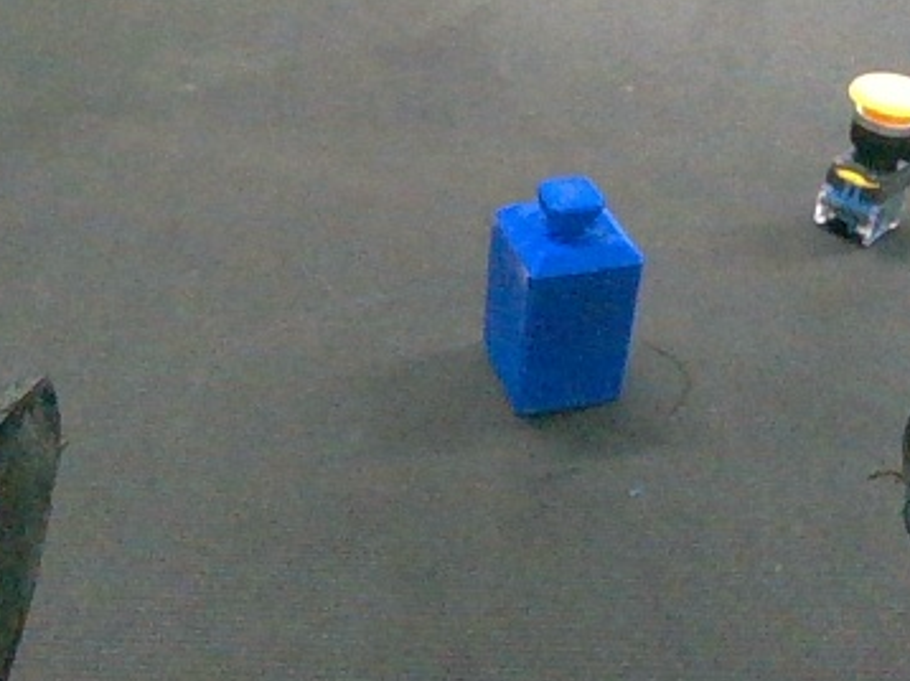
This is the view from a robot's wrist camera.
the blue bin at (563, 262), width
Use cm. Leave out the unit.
5.8

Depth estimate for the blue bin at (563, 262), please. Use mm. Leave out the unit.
373

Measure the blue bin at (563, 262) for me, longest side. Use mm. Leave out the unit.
94

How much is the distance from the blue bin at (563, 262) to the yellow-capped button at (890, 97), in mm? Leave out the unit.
210

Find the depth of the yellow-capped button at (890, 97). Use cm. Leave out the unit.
47.4

